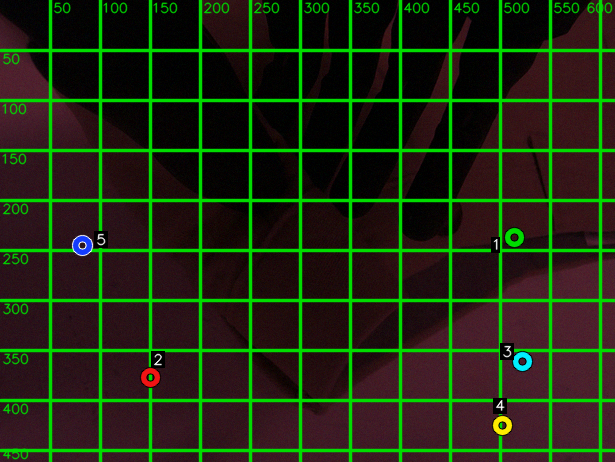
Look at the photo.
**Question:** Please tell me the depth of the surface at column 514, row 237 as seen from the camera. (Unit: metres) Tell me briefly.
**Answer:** 0.202 m.

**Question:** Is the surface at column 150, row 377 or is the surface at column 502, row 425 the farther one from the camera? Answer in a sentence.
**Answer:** The surface at column 502, row 425 is farther.

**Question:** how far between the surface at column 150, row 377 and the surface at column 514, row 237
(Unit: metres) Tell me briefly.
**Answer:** Approximately 0.187 m.

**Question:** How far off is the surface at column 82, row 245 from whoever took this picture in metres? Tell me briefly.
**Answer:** About 0.129 m from the camera.

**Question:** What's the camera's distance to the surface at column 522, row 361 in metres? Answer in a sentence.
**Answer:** I'd say 0.193 m.

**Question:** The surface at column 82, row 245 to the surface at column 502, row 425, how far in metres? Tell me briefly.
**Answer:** Close to 0.198 m.

